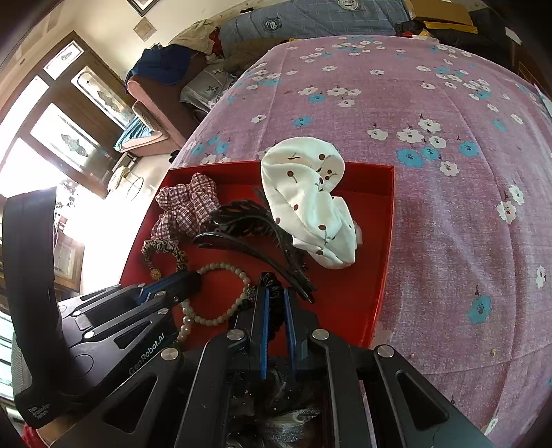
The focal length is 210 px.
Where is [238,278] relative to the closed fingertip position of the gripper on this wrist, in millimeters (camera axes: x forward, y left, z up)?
(37, 29, 4)

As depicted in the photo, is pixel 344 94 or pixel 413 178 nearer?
pixel 413 178

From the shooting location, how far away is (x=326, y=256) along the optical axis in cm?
10.8

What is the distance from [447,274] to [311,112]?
0.222 metres

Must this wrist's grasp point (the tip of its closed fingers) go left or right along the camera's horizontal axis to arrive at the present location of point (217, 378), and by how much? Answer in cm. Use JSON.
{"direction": "left", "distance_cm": 1.8}

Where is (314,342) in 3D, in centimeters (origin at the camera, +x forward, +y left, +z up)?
(7.3, -1.6, -4.0)

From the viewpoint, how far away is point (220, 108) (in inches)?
11.83

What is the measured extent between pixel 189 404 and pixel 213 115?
14.37 inches

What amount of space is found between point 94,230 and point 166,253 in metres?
3.163

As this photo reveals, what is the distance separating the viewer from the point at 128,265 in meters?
0.191

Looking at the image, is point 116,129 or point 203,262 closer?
point 203,262

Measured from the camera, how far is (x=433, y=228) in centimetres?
12.5

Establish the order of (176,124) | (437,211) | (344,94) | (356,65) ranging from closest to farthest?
(437,211) < (344,94) < (356,65) < (176,124)

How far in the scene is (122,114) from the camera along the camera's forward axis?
7.455 feet

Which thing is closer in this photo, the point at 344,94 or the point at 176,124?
the point at 344,94

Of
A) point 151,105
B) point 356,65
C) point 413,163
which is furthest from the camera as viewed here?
point 151,105

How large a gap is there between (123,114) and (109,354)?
3.755 meters

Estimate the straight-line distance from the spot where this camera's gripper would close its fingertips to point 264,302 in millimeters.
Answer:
29

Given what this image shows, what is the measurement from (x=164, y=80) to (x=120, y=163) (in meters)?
1.732

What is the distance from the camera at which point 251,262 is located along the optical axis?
16.8cm

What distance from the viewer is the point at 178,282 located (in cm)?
15.2

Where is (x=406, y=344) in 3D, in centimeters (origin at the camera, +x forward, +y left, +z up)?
(10.5, -8.7, -7.0)

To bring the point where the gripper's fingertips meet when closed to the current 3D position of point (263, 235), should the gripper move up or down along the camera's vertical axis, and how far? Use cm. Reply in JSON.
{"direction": "up", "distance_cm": 3.8}

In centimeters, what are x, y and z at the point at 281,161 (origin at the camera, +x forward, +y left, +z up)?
(10.8, -0.4, 4.1)

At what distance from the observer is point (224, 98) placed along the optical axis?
313mm

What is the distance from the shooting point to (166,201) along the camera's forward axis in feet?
0.646

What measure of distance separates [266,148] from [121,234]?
7.261ft
